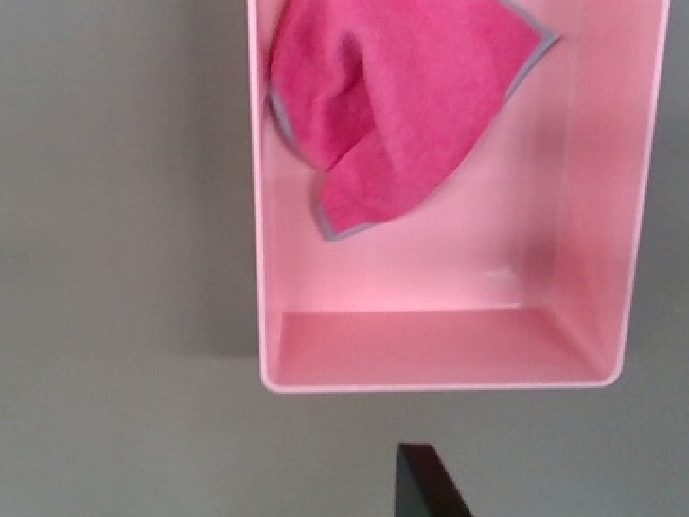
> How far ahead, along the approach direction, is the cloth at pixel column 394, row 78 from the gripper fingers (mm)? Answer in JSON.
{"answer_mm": 350}
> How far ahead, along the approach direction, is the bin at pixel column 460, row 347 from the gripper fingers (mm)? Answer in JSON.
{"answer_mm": 356}
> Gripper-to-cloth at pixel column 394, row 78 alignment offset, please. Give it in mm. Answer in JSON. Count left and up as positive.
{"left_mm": -122, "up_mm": 99}
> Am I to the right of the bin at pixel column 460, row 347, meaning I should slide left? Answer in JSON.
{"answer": false}
